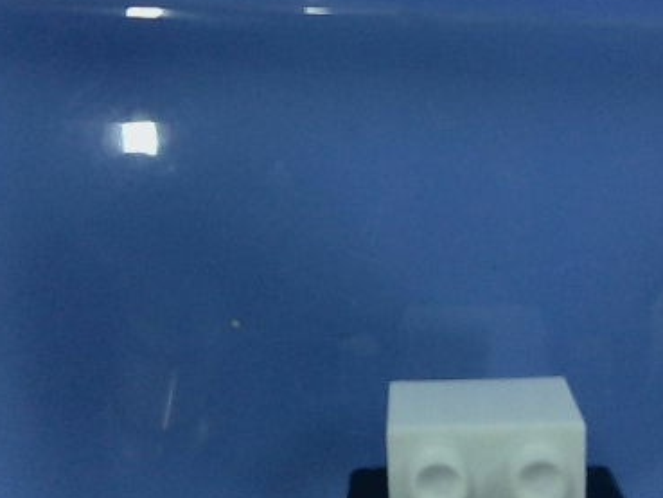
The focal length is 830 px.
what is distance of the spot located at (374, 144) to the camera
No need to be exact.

15 centimeters.

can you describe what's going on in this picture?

a white toy-style brick with two round bumps facing the camera sits at the bottom right, with dark gripper parts showing on either side of it. behind it is a glossy blue surface with a few bright light reflections and a faint scratch-like mark. nothing else is clearly in view.

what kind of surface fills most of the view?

a smooth, shiny blue surface

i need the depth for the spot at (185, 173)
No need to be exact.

16 centimeters.

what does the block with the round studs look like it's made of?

plastic, by the look of it

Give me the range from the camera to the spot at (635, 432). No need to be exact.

16 centimeters.

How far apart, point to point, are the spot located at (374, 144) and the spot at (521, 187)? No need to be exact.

3 centimeters.

